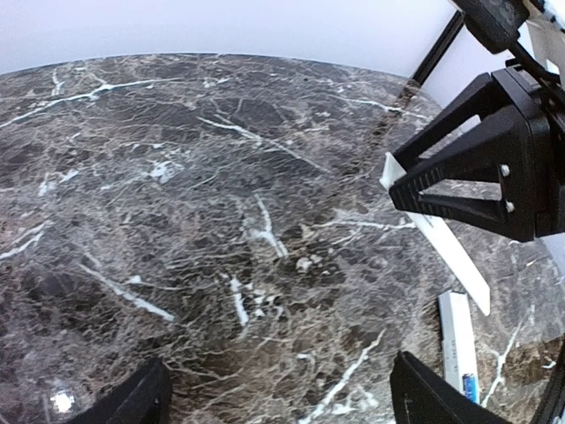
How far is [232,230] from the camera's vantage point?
265mm

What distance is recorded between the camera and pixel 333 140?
0.397 m

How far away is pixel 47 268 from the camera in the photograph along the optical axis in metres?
0.186

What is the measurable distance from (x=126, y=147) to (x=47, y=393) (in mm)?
233

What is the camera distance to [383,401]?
8.37 inches

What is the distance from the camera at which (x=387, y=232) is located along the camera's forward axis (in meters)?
0.329

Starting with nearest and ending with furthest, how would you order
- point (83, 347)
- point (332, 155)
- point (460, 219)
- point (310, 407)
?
point (460, 219) < point (83, 347) < point (310, 407) < point (332, 155)

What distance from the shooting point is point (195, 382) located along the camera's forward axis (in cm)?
18.3

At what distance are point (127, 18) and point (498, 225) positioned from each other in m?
0.501

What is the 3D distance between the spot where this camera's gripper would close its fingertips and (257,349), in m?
0.129

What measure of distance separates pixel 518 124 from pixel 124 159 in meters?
0.302

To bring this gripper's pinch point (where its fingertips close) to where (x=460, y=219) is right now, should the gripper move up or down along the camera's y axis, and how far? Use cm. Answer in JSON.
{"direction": "up", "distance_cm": 5.1}

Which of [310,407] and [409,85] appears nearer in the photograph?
[310,407]

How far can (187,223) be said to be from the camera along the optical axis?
0.254 m

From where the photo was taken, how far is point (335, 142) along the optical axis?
1.298 ft

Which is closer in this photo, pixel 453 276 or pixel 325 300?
pixel 325 300

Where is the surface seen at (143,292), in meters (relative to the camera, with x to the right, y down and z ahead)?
(-0.098, 0.059, 0.207)

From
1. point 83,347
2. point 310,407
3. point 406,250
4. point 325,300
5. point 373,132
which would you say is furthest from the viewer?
point 373,132

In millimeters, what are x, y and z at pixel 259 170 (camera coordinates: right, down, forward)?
(-17, -44, 317)

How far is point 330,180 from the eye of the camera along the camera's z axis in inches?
13.62

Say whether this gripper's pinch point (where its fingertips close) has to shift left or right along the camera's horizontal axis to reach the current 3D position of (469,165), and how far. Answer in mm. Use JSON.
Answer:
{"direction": "right", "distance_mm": 81}

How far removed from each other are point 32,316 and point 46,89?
0.285 metres

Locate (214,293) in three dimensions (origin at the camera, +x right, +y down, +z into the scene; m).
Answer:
(-0.046, 0.062, 0.226)

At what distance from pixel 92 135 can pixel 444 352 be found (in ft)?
1.396

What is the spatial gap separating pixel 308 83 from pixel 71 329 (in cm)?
47.1

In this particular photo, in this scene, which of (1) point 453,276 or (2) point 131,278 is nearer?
(2) point 131,278

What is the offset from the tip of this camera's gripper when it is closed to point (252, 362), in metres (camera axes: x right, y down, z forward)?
(-0.019, 0.055, 0.111)
